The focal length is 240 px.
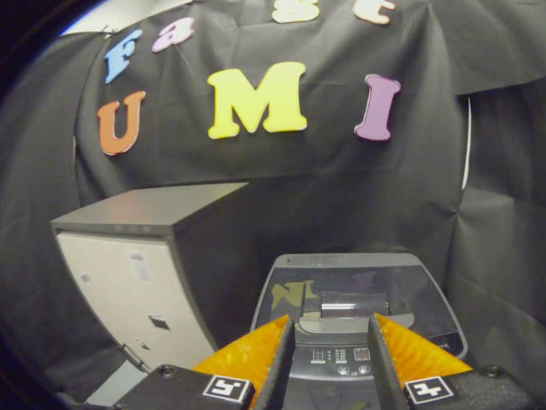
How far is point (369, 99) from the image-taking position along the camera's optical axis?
647 millimetres

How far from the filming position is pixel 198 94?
0.747 m

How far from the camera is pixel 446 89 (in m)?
0.582

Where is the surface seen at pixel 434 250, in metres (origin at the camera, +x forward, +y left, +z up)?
(0.699, -0.555, -0.179)

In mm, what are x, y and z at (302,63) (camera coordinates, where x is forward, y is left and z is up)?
(648, -54, 521)

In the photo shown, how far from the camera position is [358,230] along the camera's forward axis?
0.762 meters

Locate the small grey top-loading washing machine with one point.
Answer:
(349,371)

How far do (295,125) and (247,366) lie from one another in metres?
0.723

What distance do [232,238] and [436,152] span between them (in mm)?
684

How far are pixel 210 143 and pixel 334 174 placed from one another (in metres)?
0.429

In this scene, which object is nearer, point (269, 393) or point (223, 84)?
point (269, 393)

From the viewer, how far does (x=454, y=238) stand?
2.226 ft

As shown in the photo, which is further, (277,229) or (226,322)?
(277,229)

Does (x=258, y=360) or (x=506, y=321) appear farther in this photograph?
(x=506, y=321)

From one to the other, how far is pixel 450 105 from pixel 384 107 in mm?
250

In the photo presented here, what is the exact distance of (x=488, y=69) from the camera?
16.25 inches

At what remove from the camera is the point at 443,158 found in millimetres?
641

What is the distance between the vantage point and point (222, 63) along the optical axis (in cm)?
69.8
